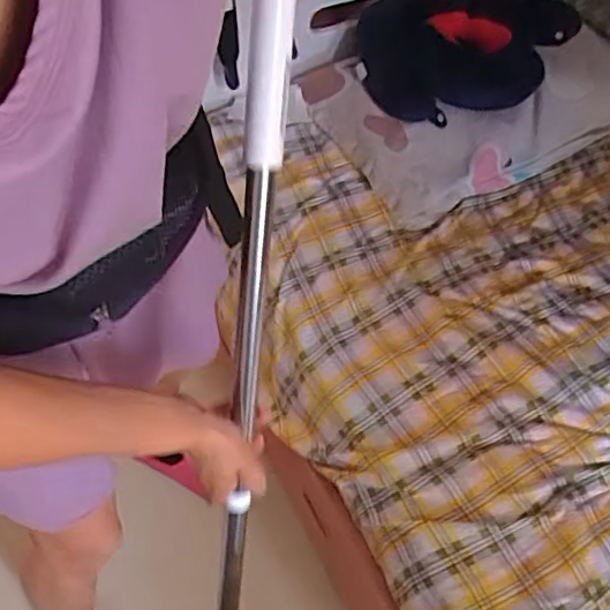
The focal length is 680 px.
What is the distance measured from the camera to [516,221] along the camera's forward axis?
1115 millimetres

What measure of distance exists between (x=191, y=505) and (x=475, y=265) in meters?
0.612

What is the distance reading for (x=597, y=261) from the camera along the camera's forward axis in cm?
108.2

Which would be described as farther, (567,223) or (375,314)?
(567,223)

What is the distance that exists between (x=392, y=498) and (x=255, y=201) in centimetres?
50.6

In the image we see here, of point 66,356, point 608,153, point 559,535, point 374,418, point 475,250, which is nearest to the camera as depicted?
point 66,356

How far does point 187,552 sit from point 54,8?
1.003 metres

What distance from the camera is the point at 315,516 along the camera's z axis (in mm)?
1098

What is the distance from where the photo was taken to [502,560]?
0.819m

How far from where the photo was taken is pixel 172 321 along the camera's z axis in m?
0.742

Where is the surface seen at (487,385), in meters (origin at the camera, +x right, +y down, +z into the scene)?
(0.253, 0.112, 0.937)

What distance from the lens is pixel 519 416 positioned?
2.994 feet

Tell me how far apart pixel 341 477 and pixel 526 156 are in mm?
641

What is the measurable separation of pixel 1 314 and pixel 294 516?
0.811 m

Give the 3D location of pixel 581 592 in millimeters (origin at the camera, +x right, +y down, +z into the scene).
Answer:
(331, 344, 793)

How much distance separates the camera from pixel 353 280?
40.09 inches

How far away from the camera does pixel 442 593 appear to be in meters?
0.807

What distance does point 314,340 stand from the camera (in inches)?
38.59

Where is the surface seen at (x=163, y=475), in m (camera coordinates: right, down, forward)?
(-0.239, 0.288, 1.149)

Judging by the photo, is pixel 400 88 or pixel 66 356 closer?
pixel 66 356

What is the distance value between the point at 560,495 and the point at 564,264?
389mm

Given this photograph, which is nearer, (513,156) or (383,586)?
(383,586)

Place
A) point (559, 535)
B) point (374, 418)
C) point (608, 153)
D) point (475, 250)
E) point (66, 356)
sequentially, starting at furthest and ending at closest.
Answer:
point (608, 153) > point (475, 250) > point (374, 418) > point (559, 535) > point (66, 356)
